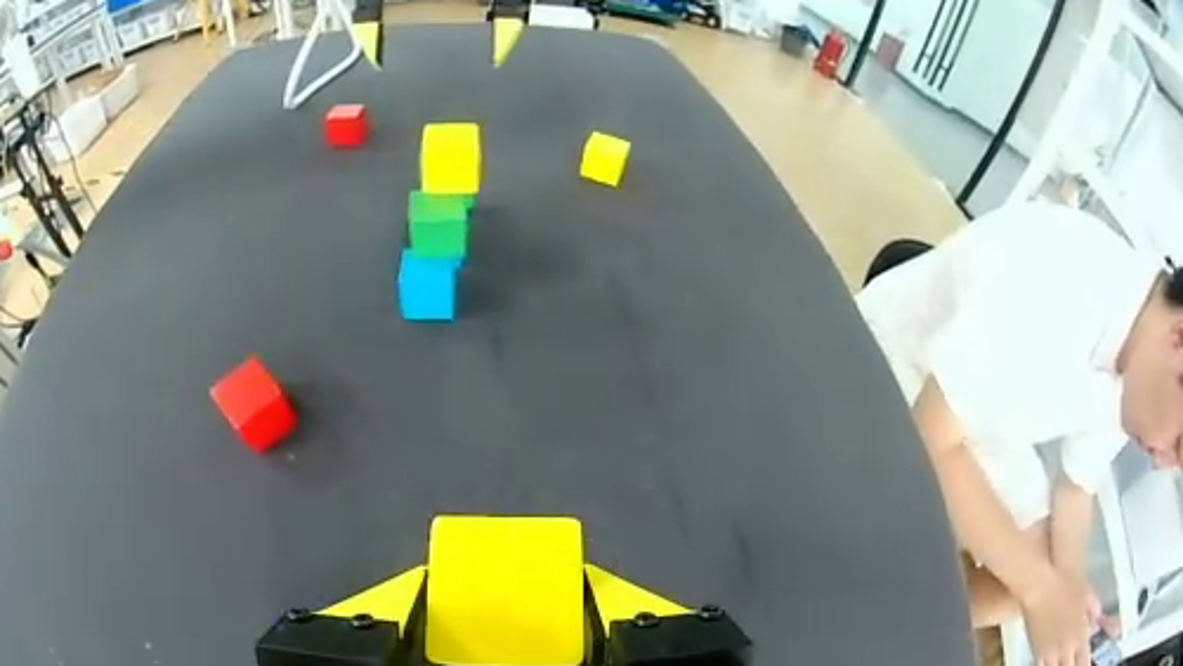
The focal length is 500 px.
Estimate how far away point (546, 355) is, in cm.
28.1
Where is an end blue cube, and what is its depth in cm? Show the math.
Location: (426, 277)
Edge pixels: (423, 319), (431, 258)
Apparent size = sqrt((431 - 423)^2 + (319 - 258)^2) = 62 px
True size: about 3.6 cm
Depth = focal length * true size / apparent size = 500 * 3.6 / 62 = 29.0 cm
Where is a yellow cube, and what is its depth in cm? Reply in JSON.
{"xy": [452, 142], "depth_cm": 24.2}
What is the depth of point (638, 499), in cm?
24.0
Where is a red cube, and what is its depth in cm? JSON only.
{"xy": [249, 395], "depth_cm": 21.7}
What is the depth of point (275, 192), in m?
0.348
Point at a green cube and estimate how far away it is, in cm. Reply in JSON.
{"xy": [438, 218], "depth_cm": 25.0}
